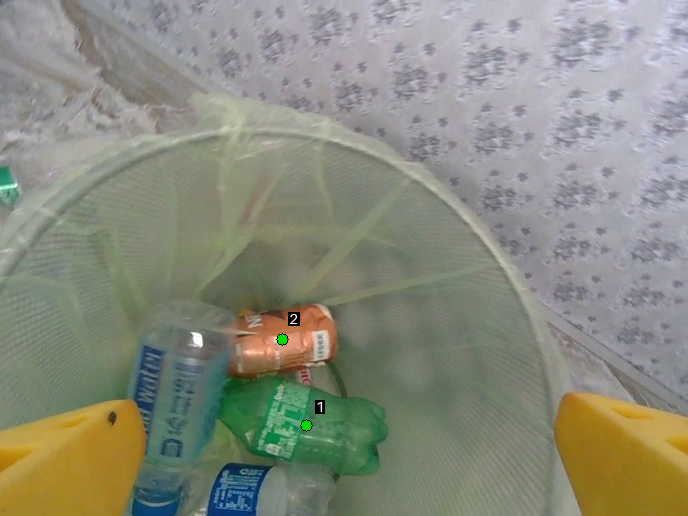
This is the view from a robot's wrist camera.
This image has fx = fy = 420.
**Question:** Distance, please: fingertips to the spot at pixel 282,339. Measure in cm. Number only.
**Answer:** 26.9

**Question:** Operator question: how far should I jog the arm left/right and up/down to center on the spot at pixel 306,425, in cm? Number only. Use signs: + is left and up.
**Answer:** +3.1, -18.6

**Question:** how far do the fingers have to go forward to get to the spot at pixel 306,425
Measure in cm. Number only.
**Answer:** 17.1

